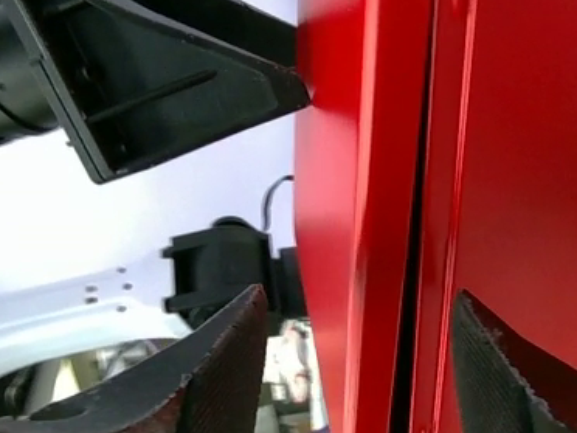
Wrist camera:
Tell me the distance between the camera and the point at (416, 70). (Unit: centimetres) 12.7
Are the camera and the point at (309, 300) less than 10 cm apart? no
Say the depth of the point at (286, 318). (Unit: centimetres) 50.5
